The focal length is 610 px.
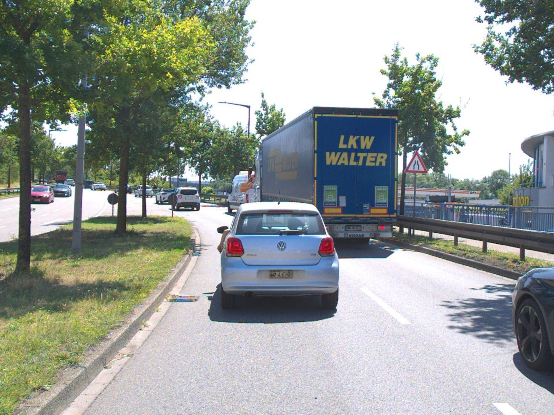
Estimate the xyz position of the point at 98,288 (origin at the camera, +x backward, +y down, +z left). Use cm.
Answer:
(-944, 118, 273)

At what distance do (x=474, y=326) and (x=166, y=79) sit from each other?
655 centimetres

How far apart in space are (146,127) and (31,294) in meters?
12.5

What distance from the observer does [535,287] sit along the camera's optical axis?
5583 millimetres

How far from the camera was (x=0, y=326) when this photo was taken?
6597 mm

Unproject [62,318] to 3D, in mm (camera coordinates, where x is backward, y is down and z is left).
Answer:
(-6826, 1166, 2360)

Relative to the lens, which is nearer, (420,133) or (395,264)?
(395,264)

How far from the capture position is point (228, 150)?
193 ft

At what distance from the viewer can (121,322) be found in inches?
265

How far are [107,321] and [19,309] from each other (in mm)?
1765

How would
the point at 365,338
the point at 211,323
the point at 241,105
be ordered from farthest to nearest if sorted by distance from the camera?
the point at 241,105
the point at 211,323
the point at 365,338

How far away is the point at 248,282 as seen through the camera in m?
8.04

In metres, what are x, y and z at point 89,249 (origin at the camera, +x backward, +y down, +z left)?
(-16.02, 1.04, 4.85)

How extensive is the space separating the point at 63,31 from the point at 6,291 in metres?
3.65

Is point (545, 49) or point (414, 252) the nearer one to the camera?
point (545, 49)

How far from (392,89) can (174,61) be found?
47.2 ft

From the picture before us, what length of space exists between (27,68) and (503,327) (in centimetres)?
705

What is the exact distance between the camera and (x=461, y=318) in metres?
7.93

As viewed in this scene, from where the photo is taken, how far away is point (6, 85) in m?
10.3

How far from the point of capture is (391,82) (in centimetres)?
2295

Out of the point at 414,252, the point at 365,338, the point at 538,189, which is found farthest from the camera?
the point at 538,189

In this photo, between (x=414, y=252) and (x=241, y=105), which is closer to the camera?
(x=414, y=252)

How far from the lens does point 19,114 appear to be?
11872 millimetres
